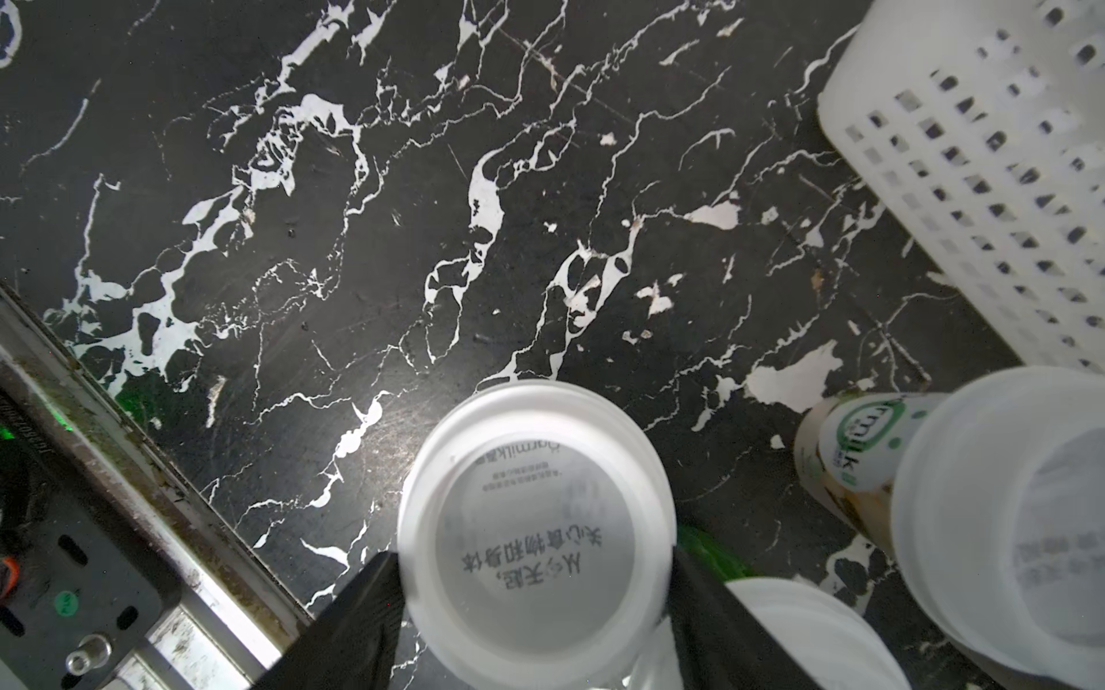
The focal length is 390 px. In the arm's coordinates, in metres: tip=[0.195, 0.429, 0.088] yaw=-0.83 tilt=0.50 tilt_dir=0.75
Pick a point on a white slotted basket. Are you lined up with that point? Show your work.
White slotted basket: at (961, 108)
Where the gripper would land: (538, 480)
Offset right in the image ≈ 0.119 m
Offset up in the image ≈ 0.116 m
Image right, in the arm's axes = (cos(yaw), sin(yaw)) = (cos(-0.83), sin(-0.83)) = (0.675, -0.738)
Image up, in the arm's axes = (-sin(yaw), cos(yaw)) = (0.738, 0.675)
Move = offset right * image right + offset up * image up = 0.119 * (0.675, -0.738) + 0.116 * (0.738, 0.675) = (0.166, -0.010) m
New position = tip + move = (0.195, 0.429) + (0.166, -0.010) = (0.361, 0.419) m
Length of the move = sqrt(0.166^2 + (-0.010)^2) = 0.166 m
Lined up (within 0.02 m)? 0.166 >= 0.02, so no
